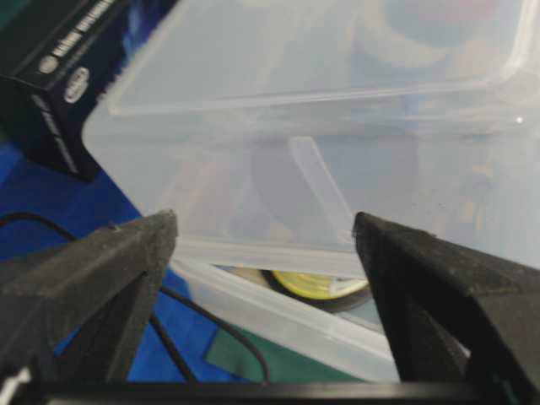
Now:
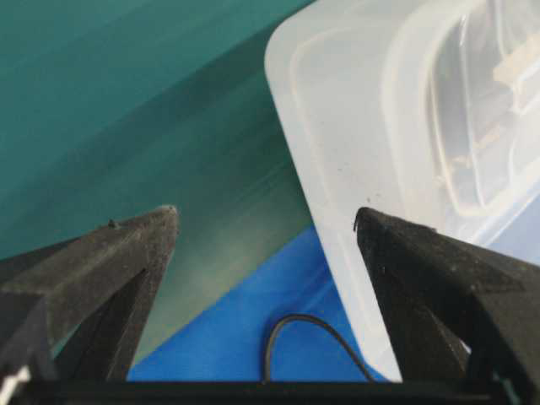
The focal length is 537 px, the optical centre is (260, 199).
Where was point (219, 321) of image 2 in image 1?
out of view
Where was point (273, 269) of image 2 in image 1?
out of view
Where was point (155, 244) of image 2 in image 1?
on the gripper
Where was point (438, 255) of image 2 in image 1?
on the gripper
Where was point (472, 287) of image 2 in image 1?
on the gripper
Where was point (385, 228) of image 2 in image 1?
on the gripper
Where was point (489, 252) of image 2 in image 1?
on the gripper
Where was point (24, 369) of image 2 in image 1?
on the gripper
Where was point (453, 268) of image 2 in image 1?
on the gripper
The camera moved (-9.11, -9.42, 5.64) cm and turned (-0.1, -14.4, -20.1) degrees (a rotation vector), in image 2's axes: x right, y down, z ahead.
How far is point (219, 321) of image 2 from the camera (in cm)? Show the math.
In image 1: out of view, so can't triangulate
Depth by eye ≈ 32.4 cm
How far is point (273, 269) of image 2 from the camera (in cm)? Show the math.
In image 1: out of view, so can't triangulate
Depth by eye ≈ 34.3 cm
